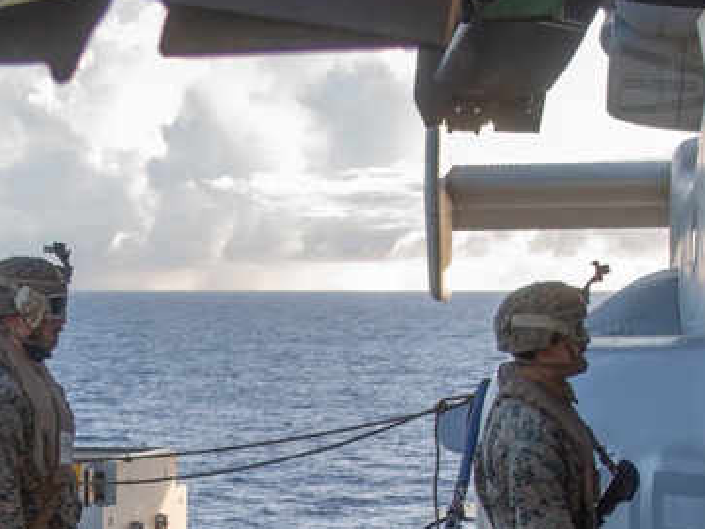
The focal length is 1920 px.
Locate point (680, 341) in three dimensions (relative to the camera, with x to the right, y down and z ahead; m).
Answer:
(1.24, 0.29, 7.29)

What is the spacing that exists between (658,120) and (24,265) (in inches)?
222

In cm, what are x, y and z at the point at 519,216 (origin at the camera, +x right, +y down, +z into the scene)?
(111, -31, 1281)

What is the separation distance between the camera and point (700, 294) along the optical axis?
788cm

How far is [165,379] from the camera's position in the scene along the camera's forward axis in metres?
77.5

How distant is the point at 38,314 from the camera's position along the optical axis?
21.7 ft

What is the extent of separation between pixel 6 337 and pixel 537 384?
183 cm

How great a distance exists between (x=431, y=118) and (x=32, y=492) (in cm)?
463

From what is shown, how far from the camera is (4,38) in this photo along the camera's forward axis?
3.23 metres

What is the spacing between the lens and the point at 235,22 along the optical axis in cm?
319

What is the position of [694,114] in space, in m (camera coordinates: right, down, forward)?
(1.98, -0.87, 11.28)

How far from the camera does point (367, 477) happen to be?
41.4 meters

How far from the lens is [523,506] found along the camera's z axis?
620 cm

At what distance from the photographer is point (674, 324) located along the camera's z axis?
881 centimetres

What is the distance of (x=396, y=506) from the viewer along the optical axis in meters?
35.1
